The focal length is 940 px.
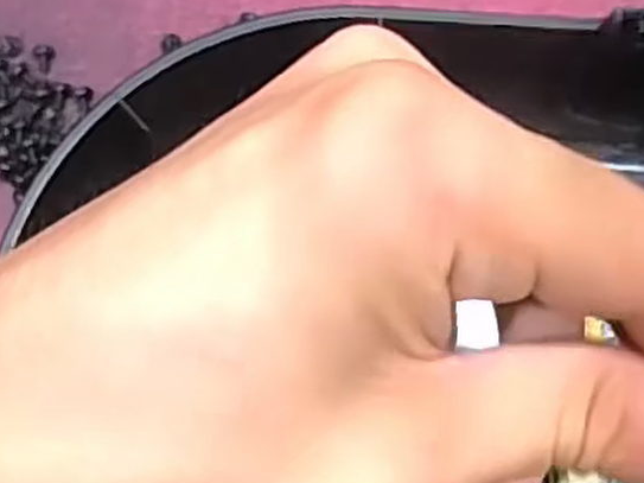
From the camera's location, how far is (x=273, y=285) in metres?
0.11

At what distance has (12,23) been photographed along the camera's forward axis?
22.9 cm

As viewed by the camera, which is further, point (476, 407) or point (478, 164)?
point (476, 407)

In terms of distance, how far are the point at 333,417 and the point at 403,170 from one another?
0.111 feet

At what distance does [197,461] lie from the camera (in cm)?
11.9

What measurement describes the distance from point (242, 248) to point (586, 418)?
56 mm

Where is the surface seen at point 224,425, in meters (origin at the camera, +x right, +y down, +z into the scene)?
(-0.012, 0.023, 0.117)

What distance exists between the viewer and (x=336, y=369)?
0.12 m

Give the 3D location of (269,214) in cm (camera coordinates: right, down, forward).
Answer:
(-0.6, -0.3, 11.3)

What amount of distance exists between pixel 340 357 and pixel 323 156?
0.084ft

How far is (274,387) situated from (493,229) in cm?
3.3

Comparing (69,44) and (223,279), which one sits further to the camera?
(69,44)

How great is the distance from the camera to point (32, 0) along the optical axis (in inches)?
9.15

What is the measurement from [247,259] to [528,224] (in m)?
0.03

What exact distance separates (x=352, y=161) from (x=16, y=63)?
0.15 metres

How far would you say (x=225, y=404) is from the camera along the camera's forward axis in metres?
0.12

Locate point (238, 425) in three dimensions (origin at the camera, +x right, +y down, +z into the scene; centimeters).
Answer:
(-1.0, 2.3, 11.7)

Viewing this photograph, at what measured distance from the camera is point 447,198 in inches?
4.35

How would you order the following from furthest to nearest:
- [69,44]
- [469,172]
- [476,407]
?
[69,44] → [476,407] → [469,172]

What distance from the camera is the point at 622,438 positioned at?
13.4 centimetres

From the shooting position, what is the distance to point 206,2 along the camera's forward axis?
237 mm

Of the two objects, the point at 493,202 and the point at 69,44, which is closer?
the point at 493,202

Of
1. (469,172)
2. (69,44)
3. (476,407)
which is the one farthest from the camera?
(69,44)
